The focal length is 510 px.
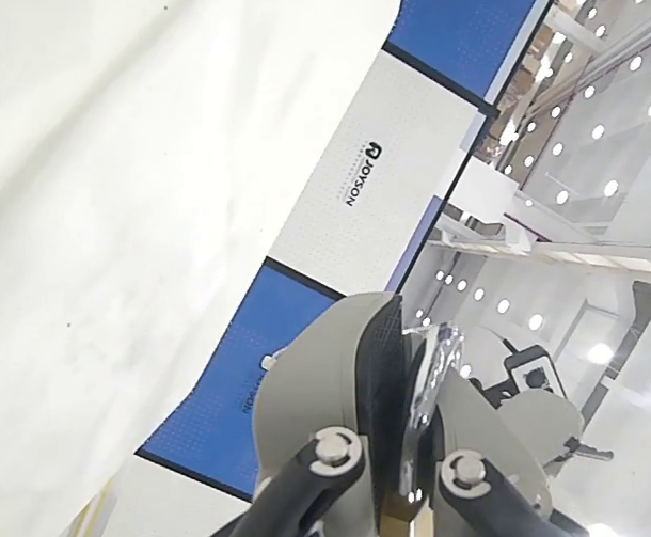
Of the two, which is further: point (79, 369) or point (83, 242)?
point (79, 369)

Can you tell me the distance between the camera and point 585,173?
9123mm

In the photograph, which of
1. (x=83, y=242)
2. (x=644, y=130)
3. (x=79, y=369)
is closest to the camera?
(x=83, y=242)

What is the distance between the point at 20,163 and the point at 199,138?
11.4cm

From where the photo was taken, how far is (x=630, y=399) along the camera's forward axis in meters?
7.09

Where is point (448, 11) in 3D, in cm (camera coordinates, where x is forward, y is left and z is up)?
(302.8, -70.6, 146.7)

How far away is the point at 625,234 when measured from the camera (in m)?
7.63

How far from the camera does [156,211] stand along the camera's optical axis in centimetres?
24.9

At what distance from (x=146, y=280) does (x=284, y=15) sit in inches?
5.96

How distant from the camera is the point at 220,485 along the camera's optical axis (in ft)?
11.62

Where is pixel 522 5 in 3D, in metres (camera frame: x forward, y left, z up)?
(2.981, -1.130, 1.518)

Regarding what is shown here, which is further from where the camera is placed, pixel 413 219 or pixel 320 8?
pixel 413 219

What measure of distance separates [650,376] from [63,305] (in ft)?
28.33

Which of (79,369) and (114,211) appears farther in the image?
(79,369)

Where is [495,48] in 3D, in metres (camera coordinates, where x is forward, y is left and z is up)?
(3.022, -0.989, 1.283)

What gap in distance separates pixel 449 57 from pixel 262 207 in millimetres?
2915

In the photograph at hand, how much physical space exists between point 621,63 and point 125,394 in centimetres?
1099.4

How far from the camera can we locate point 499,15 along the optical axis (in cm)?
299.9

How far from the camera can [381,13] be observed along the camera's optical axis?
1.829 ft

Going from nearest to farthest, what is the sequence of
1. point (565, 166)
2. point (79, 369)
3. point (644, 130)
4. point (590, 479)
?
point (79, 369) → point (590, 479) → point (644, 130) → point (565, 166)

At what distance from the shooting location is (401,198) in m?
3.15

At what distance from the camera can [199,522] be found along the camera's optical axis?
3735 mm

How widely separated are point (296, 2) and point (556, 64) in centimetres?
1098.4
